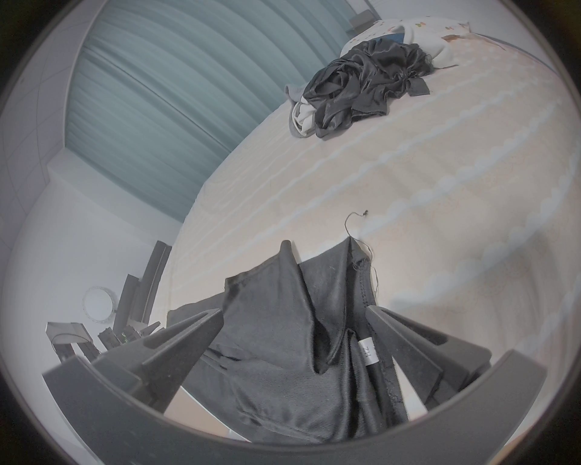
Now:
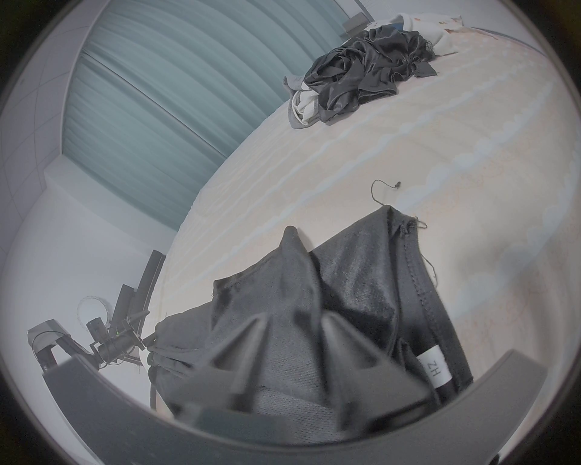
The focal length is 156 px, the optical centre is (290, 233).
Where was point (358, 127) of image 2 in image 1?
[347, 148]
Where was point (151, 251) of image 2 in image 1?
[155, 242]
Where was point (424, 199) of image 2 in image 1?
[382, 228]
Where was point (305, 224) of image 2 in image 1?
[297, 237]
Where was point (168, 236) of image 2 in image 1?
[173, 227]
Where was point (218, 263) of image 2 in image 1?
[226, 260]
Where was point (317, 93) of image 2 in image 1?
[314, 109]
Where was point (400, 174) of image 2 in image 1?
[369, 203]
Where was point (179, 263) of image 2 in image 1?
[188, 256]
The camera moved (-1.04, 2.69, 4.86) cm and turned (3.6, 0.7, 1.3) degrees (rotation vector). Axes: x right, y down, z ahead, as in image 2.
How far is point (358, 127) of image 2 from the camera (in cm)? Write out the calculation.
Same point in image 1: (347, 148)
Lens distortion: too large to triangulate
Estimated depth ≈ 18.4 cm
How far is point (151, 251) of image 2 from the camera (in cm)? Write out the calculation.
Same point in image 1: (155, 242)
Lens distortion: too large to triangulate
Estimated depth ≈ 184.7 cm
